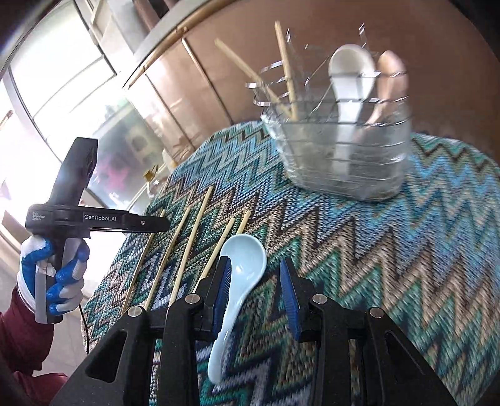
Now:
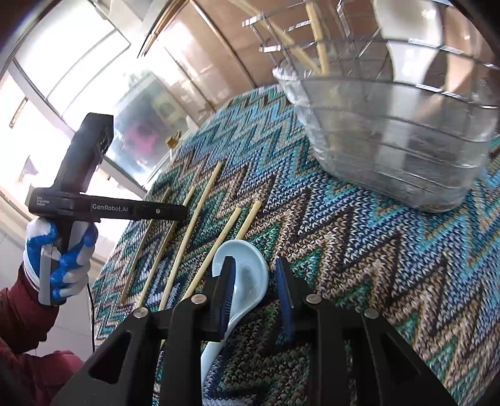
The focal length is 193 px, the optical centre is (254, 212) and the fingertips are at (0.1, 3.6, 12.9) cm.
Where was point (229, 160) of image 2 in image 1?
[219, 184]
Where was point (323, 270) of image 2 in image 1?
[303, 249]
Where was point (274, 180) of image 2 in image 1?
[258, 196]
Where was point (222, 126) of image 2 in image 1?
[207, 157]
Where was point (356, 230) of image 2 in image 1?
[323, 220]
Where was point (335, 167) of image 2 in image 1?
[303, 181]
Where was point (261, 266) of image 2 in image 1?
[261, 251]
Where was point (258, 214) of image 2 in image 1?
[249, 221]
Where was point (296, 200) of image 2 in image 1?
[277, 208]
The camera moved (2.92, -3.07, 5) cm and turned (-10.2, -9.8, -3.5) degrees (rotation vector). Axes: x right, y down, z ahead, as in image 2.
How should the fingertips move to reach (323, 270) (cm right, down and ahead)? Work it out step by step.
Match in image 1: (303, 249)
Lens distortion: small
With the camera's turn undone = (303, 249) rotated by (10.2, 9.8, 3.5) degrees = (337, 219)
Parallax in y = 219 − 270 = -51 px
Pixels from centre = 219 − 212 = 7 px
Depth = (focal length × move down − pixels from centre × move ahead) ÷ parallax = (193 × (-3.07) − 7 × 5) ÷ (-51) = (-592.51 − 35) ÷ (-51) = -627.51 ÷ (-51) = 12.3 cm
Right of the camera ≈ 4.7 cm
Down from the camera ≈ 4.0 cm
Offset = (right, down, depth) − fingertips = (4.7, 4.0, 12.3) − (0.1, 3.6, 12.9) = (4.6, 0.4, -0.6) cm
Between the fingers? maybe
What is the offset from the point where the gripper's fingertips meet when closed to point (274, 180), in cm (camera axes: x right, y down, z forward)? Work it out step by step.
Match in image 1: (258, 196)
Lens distortion: small
With the camera's turn undone = (258, 196) rotated by (10.2, 9.8, 3.5) degrees = (294, 161)
Parallax in x = 294 − 274 = 20 px
Pixels from centre = 294 − 254 = 40 px
Depth = (focal length × move right − pixels from centre × move ahead) ÷ parallax = (193 × 2.92 − 40 × 5) ÷ 20 = (563.56 − 200) ÷ 20 = 363.56 ÷ 20 = 18.2 cm
Right of the camera = (x − centre x) × depth ÷ focal length = (274 − 254) × 18.2 ÷ 193 = 1.9 cm
Down from the camera = (y − centre y) × depth ÷ focal length = (180 − 212) × 18.2 ÷ 193 = -3.0 cm
Offset = (right, down, depth) − fingertips = (1.9, -3.0, 18.2) − (0.1, 3.6, 12.9) = (1.8, -6.6, 5.3) cm
Between the fingers? no
